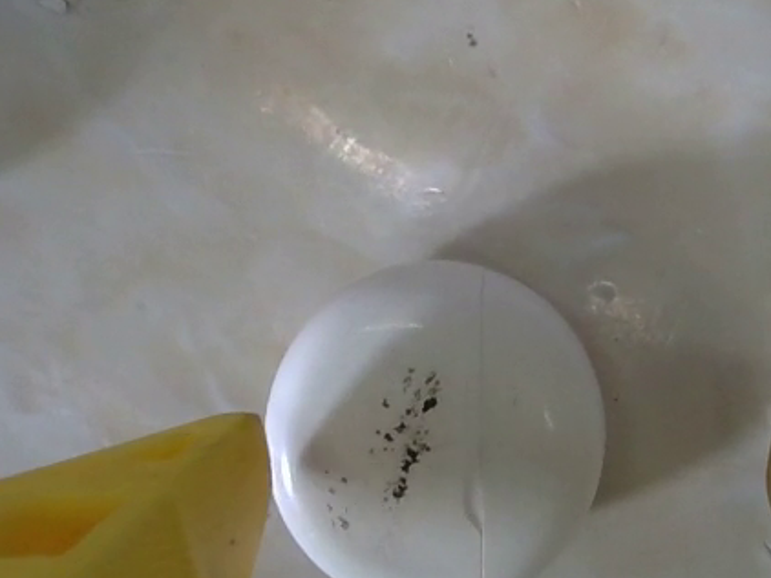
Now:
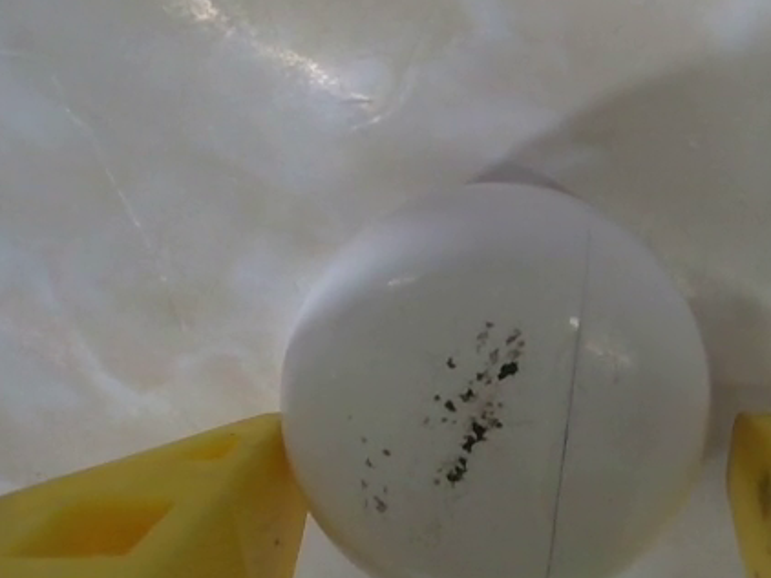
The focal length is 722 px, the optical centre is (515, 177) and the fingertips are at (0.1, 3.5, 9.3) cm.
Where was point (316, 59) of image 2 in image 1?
[403, 160]
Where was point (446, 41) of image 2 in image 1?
[504, 147]
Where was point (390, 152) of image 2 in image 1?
[457, 233]
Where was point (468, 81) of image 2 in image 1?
[520, 178]
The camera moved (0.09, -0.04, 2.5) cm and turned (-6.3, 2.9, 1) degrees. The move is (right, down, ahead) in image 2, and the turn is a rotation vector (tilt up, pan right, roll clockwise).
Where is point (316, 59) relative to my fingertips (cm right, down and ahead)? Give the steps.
Match in image 1: (403, 160)
Lens distortion: small
With the camera's turn undone = (403, 160) rotated by (6.3, -2.9, -1) degrees = (363, 82)
Shift in x = 363 - 316 = 47 px
Pixels from centre = 363 - 515 = -152 px
Depth = (focal length * move right - pixels from centre * move ahead) / shift = (722 * 0.09 - (-152) * 2.5) / 47 = (64.98 - (-380)) / 47 = 444.98 / 47 = 9.5 cm
Right of the camera = (x - centre x) * depth / focal length = (316 - 515) * 9.5 / 722 = -2.6 cm
Down from the camera = (y - centre y) * depth / focal length = (59 - 177) * 9.5 / 722 = -1.6 cm
From the fingertips = (right, down, depth) - fingertips = (-2.6, -1.6, 9.5) - (0.1, 3.5, 9.3) = (-2.7, -5.1, 0.2) cm
Between the fingers? no
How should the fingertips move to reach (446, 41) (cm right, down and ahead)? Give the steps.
Match in image 1: (504, 147)
Lens distortion: small
With the camera's turn undone = (504, 147) rotated by (6.3, -2.9, -1) degrees = (466, 67)
Shift in y = 67 - 41 = 26 px
Pixels from centre = 67 - 177 = -110 px
Depth = (focal length * move down - pixels from centre * move ahead) / shift = (722 * (-0.04) - (-110) * 2.5) / 26 = (-28.88 - (-275)) / 26 = 246.12 / 26 = 9.5 cm
Right of the camera = (x - centre x) * depth / focal length = (446 - 515) * 9.5 / 722 = -0.9 cm
Down from the camera = (y - centre y) * depth / focal length = (41 - 177) * 9.5 / 722 = -1.8 cm
From the fingertips = (right, down, depth) - fingertips = (-0.9, -1.8, 9.5) - (0.1, 3.5, 9.3) = (-1.0, -5.3, 0.2) cm
Between the fingers? no
